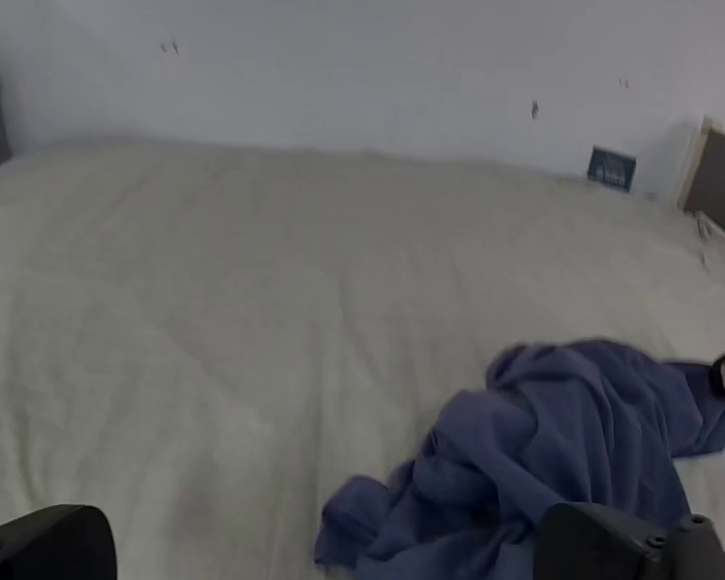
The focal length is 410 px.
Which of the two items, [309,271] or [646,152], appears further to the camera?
[646,152]

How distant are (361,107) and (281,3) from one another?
0.341 meters

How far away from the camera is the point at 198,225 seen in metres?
0.515

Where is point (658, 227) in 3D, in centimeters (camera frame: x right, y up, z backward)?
(71.4, 15.7, -80.6)

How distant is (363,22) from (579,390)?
977 millimetres

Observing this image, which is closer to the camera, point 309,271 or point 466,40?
point 309,271

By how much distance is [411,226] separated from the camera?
594mm

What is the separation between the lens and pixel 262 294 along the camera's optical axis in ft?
1.314

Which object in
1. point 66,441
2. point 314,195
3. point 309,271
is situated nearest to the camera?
point 66,441

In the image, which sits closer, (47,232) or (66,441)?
(66,441)

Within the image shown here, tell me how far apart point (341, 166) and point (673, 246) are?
747 millimetres

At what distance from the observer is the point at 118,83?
35.20 inches

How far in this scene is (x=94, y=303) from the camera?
34.9 cm

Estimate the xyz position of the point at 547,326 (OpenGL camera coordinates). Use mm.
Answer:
(205, -38, -420)

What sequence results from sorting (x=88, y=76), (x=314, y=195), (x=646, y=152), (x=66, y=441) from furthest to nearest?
1. (x=646, y=152)
2. (x=88, y=76)
3. (x=314, y=195)
4. (x=66, y=441)

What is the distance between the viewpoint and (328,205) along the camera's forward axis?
62.9 centimetres

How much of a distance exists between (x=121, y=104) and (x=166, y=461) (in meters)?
1.090

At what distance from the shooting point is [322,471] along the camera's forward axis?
24.9 centimetres

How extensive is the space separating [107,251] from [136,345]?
193 mm

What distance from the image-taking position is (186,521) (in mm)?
201

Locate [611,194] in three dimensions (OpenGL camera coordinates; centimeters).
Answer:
(69.3, 26.9, -97.7)

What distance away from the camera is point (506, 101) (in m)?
0.981

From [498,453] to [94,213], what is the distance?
0.612 meters
